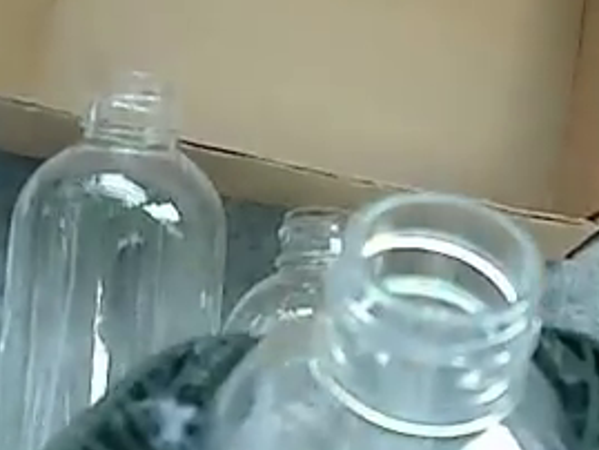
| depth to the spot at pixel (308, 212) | 24.6 centimeters |
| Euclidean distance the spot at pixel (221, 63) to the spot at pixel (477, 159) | 7.1 centimeters |
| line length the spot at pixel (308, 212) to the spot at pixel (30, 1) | 8.5 centimeters |
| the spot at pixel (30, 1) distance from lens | 25.1 centimeters |
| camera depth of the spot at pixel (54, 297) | 24.3 centimeters |
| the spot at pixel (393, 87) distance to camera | 26.3 centimeters |
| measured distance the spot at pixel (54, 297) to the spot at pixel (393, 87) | 9.8 centimeters |
